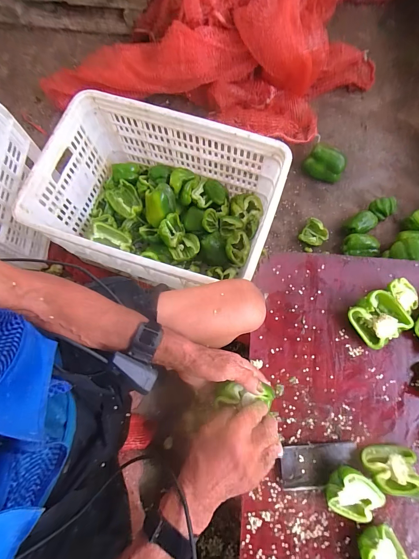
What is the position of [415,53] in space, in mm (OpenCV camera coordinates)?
(941, -1031, 1303)

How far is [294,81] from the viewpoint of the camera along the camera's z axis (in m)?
1.13

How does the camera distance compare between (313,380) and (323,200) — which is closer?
(313,380)

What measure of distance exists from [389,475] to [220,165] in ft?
2.50

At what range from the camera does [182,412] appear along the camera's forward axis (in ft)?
2.44

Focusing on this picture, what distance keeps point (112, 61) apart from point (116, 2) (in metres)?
0.65

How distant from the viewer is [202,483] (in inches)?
13.75

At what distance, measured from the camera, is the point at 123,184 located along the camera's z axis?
85.1 centimetres

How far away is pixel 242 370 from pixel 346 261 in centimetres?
31.5

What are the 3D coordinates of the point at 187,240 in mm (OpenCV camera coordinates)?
(-64, -112, 814)

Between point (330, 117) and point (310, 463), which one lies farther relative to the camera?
point (330, 117)

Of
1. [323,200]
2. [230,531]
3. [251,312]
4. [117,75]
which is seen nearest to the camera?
[251,312]

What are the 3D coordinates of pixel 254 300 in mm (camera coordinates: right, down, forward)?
(70, 33, 448)

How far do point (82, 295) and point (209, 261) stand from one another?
485mm

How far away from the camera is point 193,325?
445 mm

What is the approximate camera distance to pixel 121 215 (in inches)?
33.96

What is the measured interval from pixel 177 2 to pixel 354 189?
53.31 inches

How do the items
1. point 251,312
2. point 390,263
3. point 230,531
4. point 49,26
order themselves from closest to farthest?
point 251,312 → point 390,263 → point 230,531 → point 49,26

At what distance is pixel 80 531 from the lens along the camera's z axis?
416 millimetres

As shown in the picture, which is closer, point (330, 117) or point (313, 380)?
point (313, 380)

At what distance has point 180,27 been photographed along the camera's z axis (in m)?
1.12

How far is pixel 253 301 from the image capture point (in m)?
0.45

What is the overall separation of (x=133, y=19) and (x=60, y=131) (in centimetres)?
134.9
